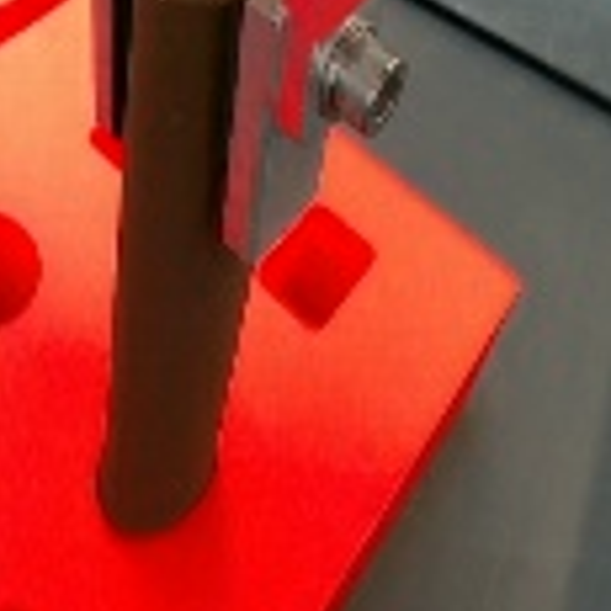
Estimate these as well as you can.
For this image, determine the depth of the surface at (183,66).
A: 12.5 centimetres
B: 29.0 centimetres
C: 44.0 centimetres
D: 19.1 centimetres
A
How much distance separates the camera from the surface at (2,77)?
A: 13.3 centimetres
B: 26.9 centimetres
B
Say the depth of the surface at (539,71).
A: 20.1 centimetres
B: 29.5 centimetres
C: 13.8 centimetres
D: 43.2 centimetres
D
